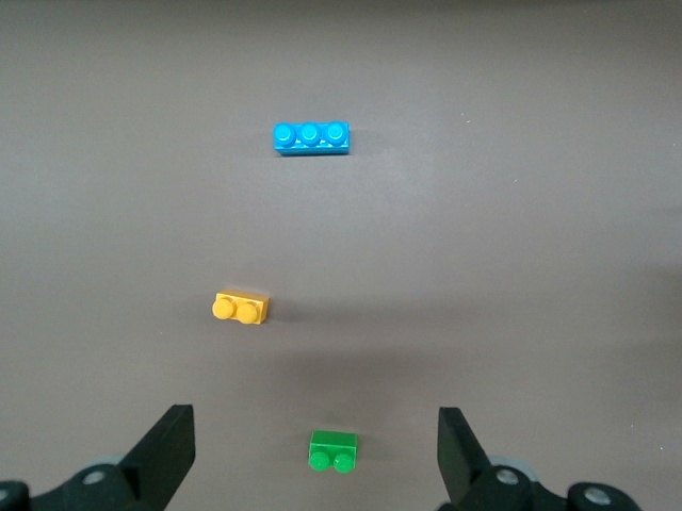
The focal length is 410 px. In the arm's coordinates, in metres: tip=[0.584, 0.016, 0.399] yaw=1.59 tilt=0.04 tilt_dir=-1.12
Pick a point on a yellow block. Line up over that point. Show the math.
Yellow block: pixel (247, 308)
Going straight down, the gripper lands at: (348, 274)
Gap right in the image ~ -0.128 m
Gap up in the image ~ -0.034 m
Image right, in the arm's axes = (cos(yaw), sin(yaw)) = (cos(1.59), sin(1.59)) = (-0.019, 1.000)
Image up, in the arm's axes = (-sin(yaw), cos(yaw)) = (-1.000, -0.019)
Move = gap right * image right + gap up * image up = -0.128 * (-0.019, 1.000) + (-0.034) * (-1.000, -0.019) = (0.036, -0.127) m
Target = tip + move = (0.584, 0.016) + (0.036, -0.127) = (0.620, -0.111) m
Distance to move = sqrt(0.036**2 + (-0.127)**2) = 0.132 m
Lined up to begin with (within 0.02 m)? 0.132 >= 0.02, so no
